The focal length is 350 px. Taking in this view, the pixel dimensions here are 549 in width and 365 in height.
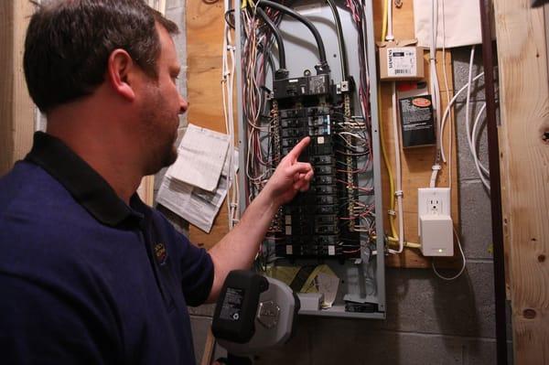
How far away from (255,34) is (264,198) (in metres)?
0.67

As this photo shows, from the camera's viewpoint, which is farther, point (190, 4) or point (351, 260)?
point (190, 4)

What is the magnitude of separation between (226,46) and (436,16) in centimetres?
81

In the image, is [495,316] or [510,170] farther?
[495,316]

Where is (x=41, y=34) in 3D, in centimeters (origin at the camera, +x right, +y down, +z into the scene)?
(-44, -28, 67)

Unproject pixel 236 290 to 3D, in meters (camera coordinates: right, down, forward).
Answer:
(-0.09, 0.27, 0.87)

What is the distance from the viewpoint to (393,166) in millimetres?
1264

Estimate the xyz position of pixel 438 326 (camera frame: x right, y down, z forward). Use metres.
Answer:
(0.57, 0.49, 1.22)

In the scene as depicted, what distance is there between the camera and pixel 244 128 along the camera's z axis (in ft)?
4.24

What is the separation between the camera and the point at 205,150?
1509 mm

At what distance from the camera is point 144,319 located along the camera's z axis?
0.62m

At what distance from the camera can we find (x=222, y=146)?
58.8 inches

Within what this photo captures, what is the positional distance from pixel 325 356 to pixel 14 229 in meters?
1.15

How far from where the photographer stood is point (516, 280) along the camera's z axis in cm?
90

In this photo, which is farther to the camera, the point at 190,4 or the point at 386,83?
the point at 190,4

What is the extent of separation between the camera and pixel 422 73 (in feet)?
3.94

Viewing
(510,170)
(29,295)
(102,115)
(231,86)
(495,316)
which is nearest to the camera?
(29,295)

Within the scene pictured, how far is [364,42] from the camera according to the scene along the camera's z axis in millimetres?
1232

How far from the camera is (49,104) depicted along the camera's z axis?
2.21 feet

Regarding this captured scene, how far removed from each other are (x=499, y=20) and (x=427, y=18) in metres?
0.35

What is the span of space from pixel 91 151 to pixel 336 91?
839 millimetres

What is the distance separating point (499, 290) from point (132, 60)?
115 cm

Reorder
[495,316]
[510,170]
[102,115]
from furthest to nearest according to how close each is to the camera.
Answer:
[495,316] → [510,170] → [102,115]
